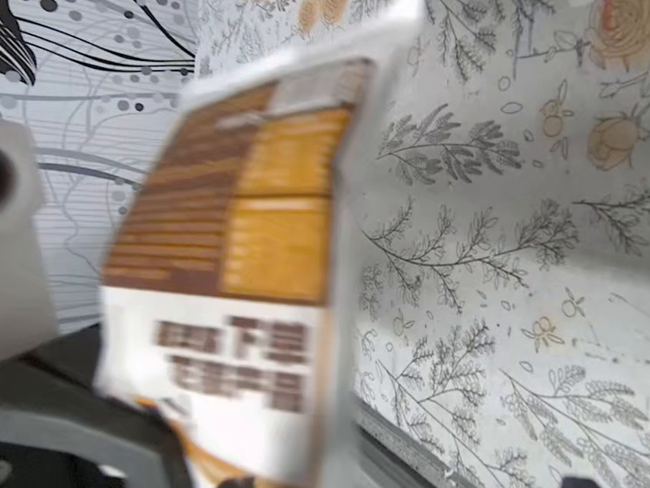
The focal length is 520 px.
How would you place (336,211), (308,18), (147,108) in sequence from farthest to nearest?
(147,108) → (308,18) → (336,211)

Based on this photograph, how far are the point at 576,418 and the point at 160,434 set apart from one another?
0.14 metres

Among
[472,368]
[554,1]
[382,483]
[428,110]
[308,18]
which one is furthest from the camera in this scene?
[308,18]

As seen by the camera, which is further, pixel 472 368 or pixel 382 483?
pixel 382 483

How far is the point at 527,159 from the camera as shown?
7.72 inches

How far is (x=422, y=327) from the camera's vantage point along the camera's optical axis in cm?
25.6

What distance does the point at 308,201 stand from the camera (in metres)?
0.11

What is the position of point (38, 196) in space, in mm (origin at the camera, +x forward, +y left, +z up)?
(192, 94, 16)

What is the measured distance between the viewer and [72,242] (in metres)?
0.70

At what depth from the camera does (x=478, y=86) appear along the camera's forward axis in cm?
22.0

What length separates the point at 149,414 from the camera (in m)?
0.14

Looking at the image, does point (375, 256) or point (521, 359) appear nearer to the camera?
point (521, 359)

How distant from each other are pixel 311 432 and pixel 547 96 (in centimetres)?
15.0

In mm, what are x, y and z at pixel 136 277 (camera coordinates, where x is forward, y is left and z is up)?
(137, 45, -7)

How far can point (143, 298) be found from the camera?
0.13m

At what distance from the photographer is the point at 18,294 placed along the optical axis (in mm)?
194

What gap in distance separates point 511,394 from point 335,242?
13.8 centimetres

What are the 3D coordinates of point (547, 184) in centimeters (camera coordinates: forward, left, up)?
(18.8, -8.7, 2.2)

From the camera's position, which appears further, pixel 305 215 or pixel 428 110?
pixel 428 110

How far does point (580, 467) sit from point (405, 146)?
0.16 metres

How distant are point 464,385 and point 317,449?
0.15 metres

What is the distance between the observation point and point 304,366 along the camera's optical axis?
0.10 m

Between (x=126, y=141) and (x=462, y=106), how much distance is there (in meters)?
0.57
